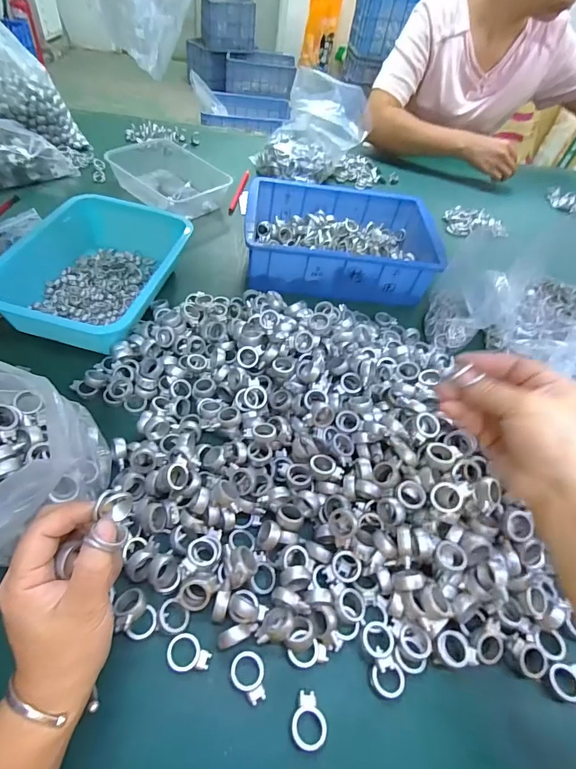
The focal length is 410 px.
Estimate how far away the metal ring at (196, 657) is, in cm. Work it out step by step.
Edge pixels: (165, 655), (211, 655)
Real size parallel to the image plane ≈ 3.7 cm
Size in the image = 211 - 165 = 46 px
Depth = focal length * real size / size in the image = 410 * 3.7 / 46 = 33.0 cm
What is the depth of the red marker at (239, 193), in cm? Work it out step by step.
Edge pixels: (249, 171), (229, 215)
Real size parallel to the image plane ≈ 9.8 cm
Size in the image = sqrt((249 - 229)^2 + (215 - 171)^2) = 48 px
Depth = focal length * real size / size in the image = 410 * 9.8 / 48 = 83.7 cm
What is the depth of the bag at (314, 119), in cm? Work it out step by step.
Edge pixels: (255, 169), (376, 169)
Real size parallel to the image plane ≈ 24.7 cm
Size in the image = 376 - 255 = 121 px
Depth = focal length * real size / size in the image = 410 * 24.7 / 121 = 83.7 cm
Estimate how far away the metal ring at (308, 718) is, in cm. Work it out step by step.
Edge pixels: (312, 691), (305, 752)
Real size parallel to the image plane ≈ 4.6 cm
Size in the image = sqrt((312 - 305)^2 + (752 - 691)^2) = 61 px
Depth = focal length * real size / size in the image = 410 * 4.6 / 61 = 30.9 cm
